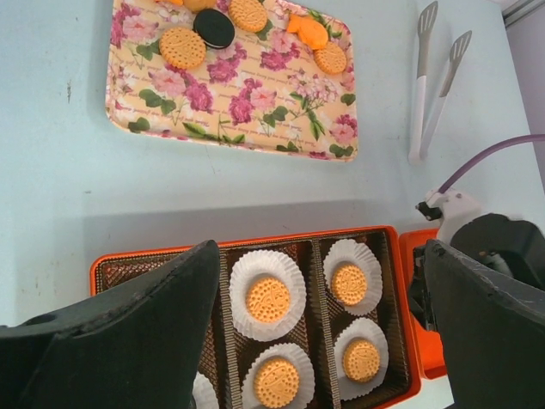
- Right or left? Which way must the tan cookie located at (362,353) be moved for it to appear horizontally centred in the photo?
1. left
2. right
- 1
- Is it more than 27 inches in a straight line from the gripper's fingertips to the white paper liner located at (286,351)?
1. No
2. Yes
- 1
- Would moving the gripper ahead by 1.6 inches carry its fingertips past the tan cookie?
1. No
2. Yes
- 1
